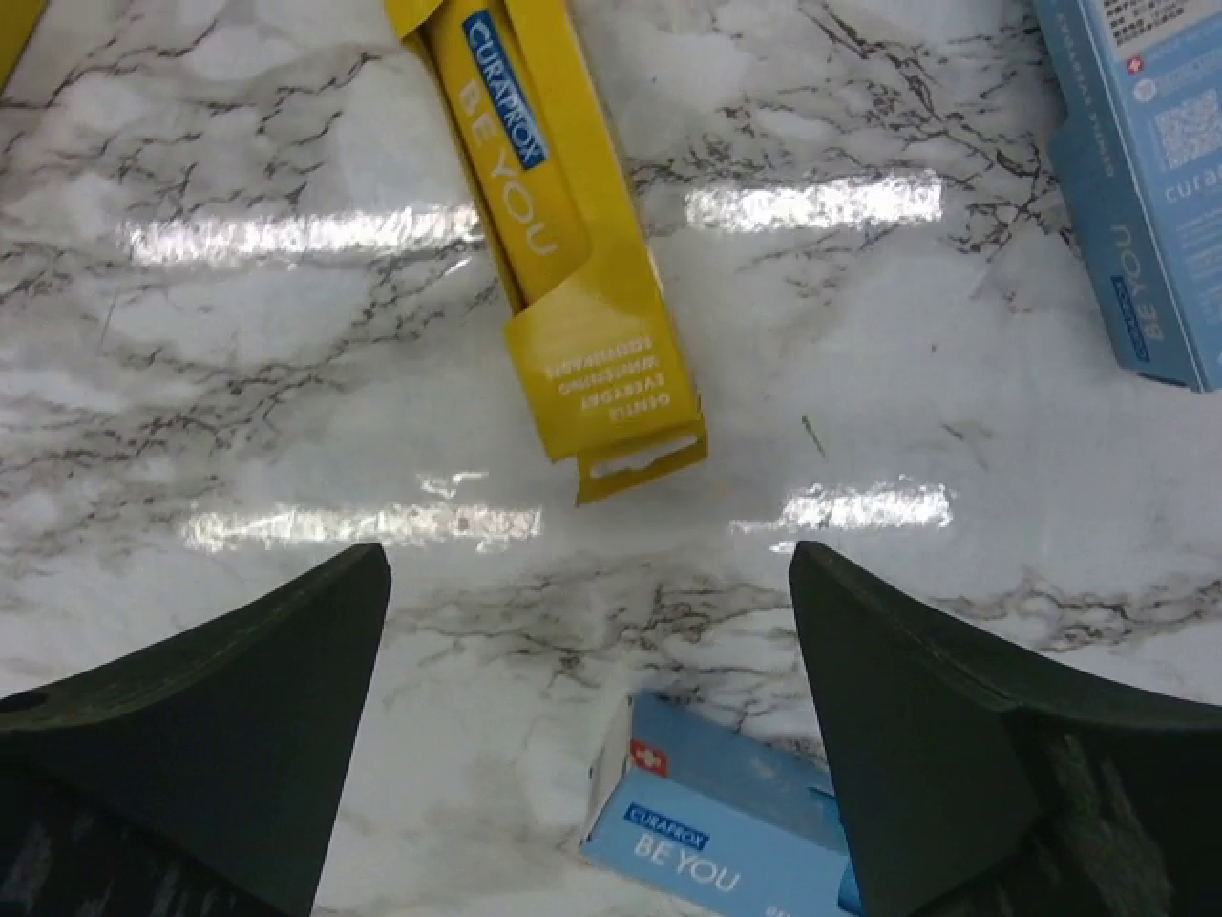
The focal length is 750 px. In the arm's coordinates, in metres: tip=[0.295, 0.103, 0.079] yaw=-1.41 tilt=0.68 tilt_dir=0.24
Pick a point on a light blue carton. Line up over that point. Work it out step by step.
Light blue carton: at (718, 820)
Where the gripper would land: (602, 507)
Gap right in the image: about 0.030 m
Gap up in the image: about -0.079 m
Image right, in the arm's axes = (cos(yaw), sin(yaw)) = (cos(-1.41), sin(-1.41)) = (0.160, -0.987)
Image up, in the arm's axes = (-sin(yaw), cos(yaw)) = (0.987, 0.160)
Move = gap right * image right + gap up * image up = 0.030 * (0.160, -0.987) + (-0.079) * (0.987, 0.160) = (-0.073, -0.042) m
New position = tip + move = (0.295, 0.103) + (-0.073, -0.042) = (0.222, 0.061) m
Length of the move = sqrt((-0.073)^2 + (-0.042)^2) = 0.084 m
Lined up to begin with (within 0.02 m)? 0.084 >= 0.02, so no
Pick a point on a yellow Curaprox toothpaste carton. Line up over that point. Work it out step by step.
Yellow Curaprox toothpaste carton: at (592, 339)
Where the gripper would land: (602, 507)
Gap right in the image: about 0.000 m
Gap up in the image: about 0.043 m
Image right, in the arm's axes = (cos(yaw), sin(yaw)) = (cos(-1.41), sin(-1.41)) = (0.160, -0.987)
Image up, in the arm's axes = (-sin(yaw), cos(yaw)) = (0.987, 0.160)
Move = gap right * image right + gap up * image up = 0.000 * (0.160, -0.987) + 0.043 * (0.987, 0.160) = (0.042, 0.007) m
New position = tip + move = (0.295, 0.103) + (0.042, 0.007) = (0.337, 0.110) m
Length of the move = sqrt(0.042^2 + 0.007^2) = 0.043 m
Lined up to begin with (within 0.02 m)? 0.043 >= 0.02, so no
